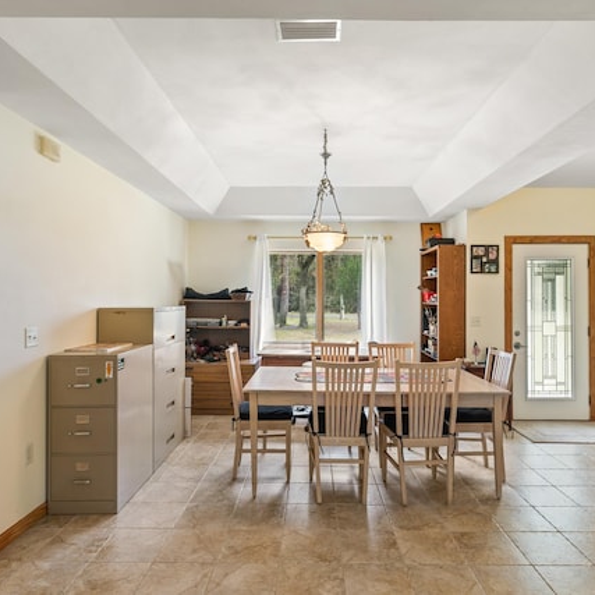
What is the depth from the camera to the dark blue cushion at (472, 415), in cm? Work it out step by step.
Edge pixels: (456, 415), (492, 415)
True size across the line of sight ≈ 27.0 cm
Apparent size = 492 - 456 = 36 px
Focal length ≈ 510 px
Distance from the camera = focal length · true size / apparent size = 510 · 27.0 / 36 = 382.5 cm
